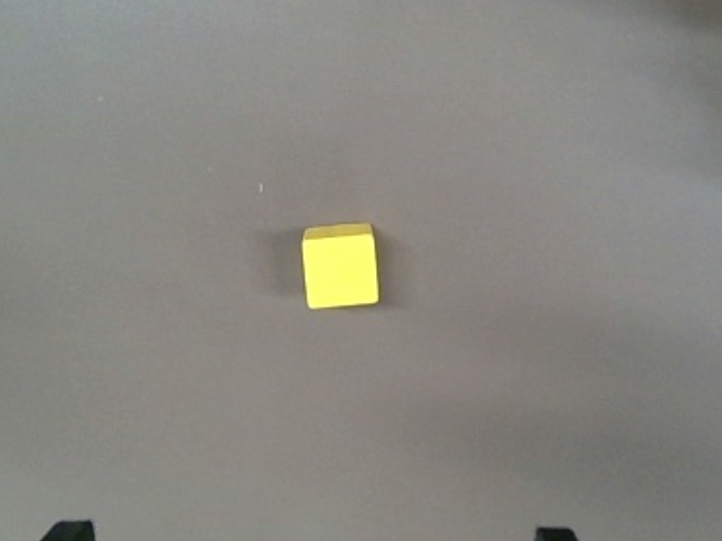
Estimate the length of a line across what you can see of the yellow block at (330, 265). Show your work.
Physical size ≈ 4.9 cm
Opposite edges: (303, 268), (375, 262)
Apparent size = √((375 - 303)² + (268 - 262)²) = 72 px
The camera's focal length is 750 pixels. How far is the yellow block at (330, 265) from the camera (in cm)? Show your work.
Depth = focal length × physical size / apparent size = 750 × 4.9 / 72 = 51.0 cm
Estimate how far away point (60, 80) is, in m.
0.533
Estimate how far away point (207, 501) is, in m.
0.611
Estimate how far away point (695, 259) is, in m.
0.567
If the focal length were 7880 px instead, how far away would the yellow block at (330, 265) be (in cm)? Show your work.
Depth = focal length × physical size / apparent size = 7880 × 4.9 / 72 = 536.3 cm
